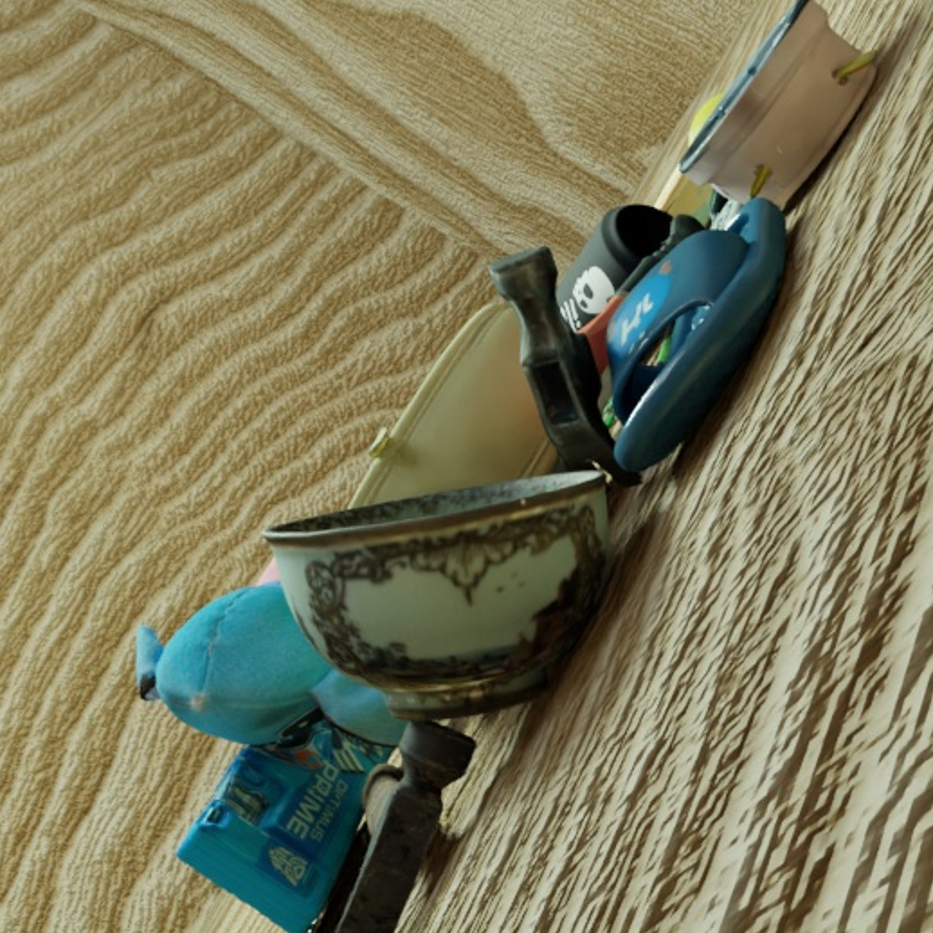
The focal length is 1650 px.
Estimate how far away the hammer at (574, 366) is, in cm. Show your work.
Edge pixels: (540, 247), (625, 486)
True span across the line of sight ≈ 14.3 cm
Apparent span = √((625 − 540)² + (486 − 247)²) = 254 px
Depth = focal length × true span ÷ apparent span = 1650 × 14.3 ÷ 254 = 92.9 cm
